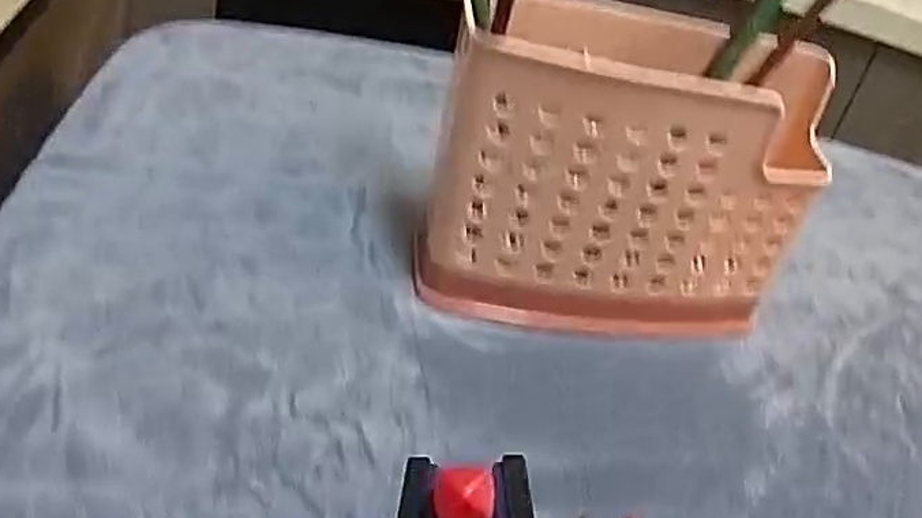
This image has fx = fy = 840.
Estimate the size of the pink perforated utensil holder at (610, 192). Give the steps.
Physical span ≈ 16.0 cm
Edges: (599, 333), (662, 13)
Apparent span = √((662 - 599)² + (333 - 13)²) = 326 px
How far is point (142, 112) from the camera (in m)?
0.477
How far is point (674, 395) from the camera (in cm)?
39.5
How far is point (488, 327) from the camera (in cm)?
40.4
